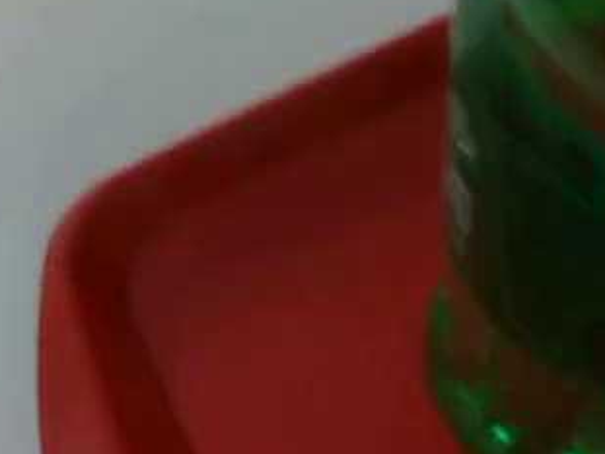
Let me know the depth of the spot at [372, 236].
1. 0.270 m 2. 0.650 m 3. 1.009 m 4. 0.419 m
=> 1
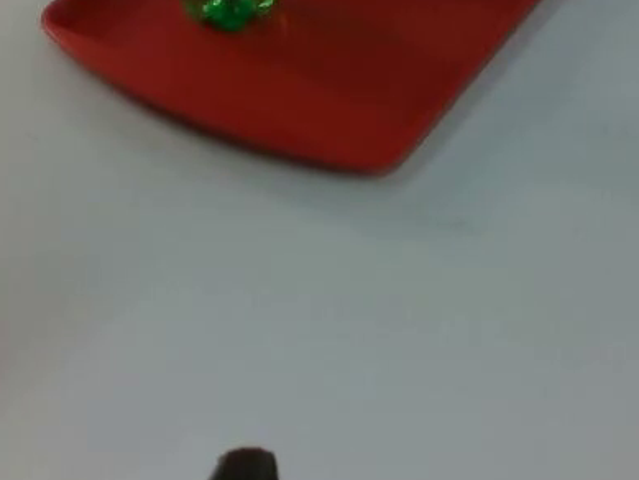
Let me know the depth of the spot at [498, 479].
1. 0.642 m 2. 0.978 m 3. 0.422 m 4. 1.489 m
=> 3
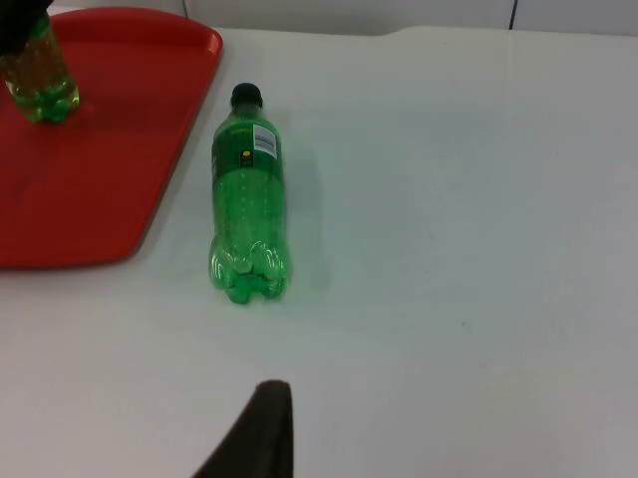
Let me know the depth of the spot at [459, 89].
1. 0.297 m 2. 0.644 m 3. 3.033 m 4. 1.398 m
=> 2
